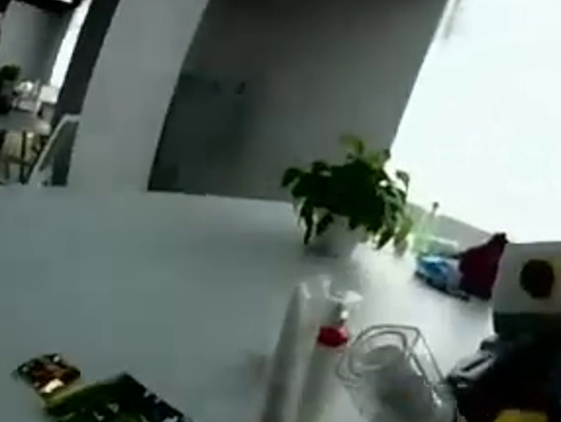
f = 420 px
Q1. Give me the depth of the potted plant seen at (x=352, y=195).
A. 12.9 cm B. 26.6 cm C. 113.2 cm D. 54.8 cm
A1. C

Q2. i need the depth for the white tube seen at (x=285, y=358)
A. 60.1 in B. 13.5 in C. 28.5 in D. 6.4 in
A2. B

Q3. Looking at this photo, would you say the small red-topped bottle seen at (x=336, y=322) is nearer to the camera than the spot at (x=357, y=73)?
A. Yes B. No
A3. A

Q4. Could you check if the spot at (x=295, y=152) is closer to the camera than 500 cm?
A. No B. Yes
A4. B

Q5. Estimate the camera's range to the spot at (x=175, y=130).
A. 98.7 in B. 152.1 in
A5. B

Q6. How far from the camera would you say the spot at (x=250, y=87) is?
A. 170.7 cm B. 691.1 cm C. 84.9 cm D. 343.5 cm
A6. D

